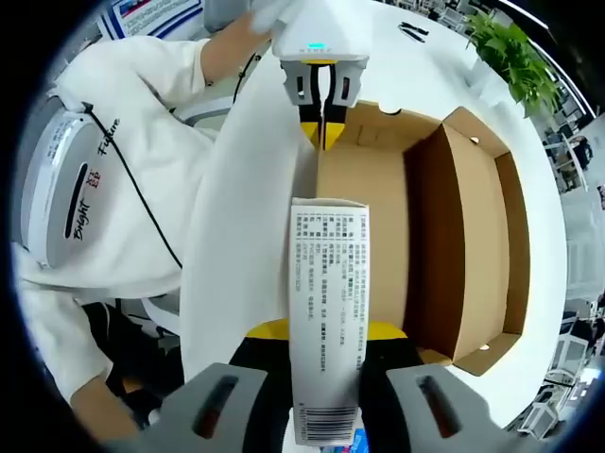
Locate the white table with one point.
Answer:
(445,66)

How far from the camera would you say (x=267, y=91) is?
295mm

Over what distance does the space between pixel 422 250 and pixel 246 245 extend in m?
0.23

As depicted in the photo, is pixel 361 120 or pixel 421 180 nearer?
pixel 361 120

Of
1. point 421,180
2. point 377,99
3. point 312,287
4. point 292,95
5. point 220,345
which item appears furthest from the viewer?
point 377,99

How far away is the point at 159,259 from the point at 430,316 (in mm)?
371

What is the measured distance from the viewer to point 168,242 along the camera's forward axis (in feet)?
0.73

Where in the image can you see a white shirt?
(123,180)

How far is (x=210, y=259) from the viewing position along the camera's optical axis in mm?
232

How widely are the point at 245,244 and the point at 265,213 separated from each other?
47mm

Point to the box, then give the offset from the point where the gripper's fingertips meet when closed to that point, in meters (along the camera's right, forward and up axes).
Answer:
[463, 226], offset (0.139, 0.040, 0.058)

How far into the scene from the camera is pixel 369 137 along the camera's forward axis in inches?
9.91

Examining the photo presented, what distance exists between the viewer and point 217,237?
9.41 inches

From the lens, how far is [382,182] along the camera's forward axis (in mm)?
266

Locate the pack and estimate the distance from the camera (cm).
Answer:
(325,312), 6.4 cm

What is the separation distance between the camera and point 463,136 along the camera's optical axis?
0.667ft

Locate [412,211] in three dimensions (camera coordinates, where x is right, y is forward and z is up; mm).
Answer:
(133, 260, 26)

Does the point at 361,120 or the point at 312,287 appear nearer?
the point at 312,287

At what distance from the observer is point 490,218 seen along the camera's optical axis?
0.19 meters

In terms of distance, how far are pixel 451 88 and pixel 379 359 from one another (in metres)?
0.64

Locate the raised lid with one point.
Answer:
[482,245]

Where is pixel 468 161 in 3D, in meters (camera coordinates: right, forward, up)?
(0.193, 0.193, 0.088)

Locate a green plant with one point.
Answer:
(510, 47)
